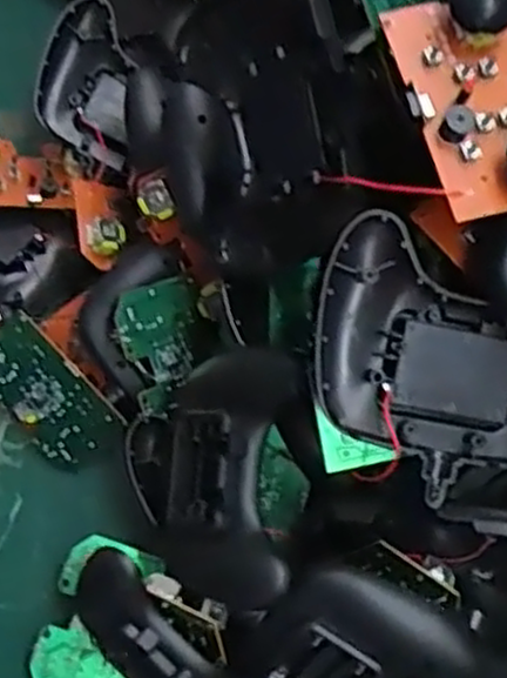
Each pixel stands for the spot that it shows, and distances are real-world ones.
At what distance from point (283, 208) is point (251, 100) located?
0.174 ft

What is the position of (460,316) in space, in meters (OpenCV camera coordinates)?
(0.086, -0.008, 0.363)

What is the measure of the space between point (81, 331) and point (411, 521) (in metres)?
0.233

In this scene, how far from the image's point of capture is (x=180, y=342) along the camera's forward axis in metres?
0.489

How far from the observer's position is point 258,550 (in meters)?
0.376

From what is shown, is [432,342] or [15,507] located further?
[15,507]

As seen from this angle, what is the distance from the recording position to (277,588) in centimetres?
37.6

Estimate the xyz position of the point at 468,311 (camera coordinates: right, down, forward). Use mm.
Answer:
(88, -10, 361)

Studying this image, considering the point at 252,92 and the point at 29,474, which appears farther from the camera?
the point at 29,474

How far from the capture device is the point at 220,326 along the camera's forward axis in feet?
1.633

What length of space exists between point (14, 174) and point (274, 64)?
245mm

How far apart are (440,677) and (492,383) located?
0.130m

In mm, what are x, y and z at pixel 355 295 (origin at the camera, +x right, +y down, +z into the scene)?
(41, -17, 354)

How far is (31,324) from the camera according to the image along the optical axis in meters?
0.497

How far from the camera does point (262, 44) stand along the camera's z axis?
379 millimetres

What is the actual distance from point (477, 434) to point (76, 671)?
260 millimetres

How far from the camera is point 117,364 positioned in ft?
1.616

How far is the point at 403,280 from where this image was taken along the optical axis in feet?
1.180

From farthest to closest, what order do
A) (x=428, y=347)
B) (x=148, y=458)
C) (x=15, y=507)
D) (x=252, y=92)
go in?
(x=15, y=507) > (x=148, y=458) > (x=252, y=92) > (x=428, y=347)

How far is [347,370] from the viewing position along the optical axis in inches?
14.12

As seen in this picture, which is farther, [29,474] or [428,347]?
[29,474]

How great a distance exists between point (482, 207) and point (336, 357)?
0.262ft

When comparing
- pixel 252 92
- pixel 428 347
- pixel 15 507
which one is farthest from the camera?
pixel 15 507
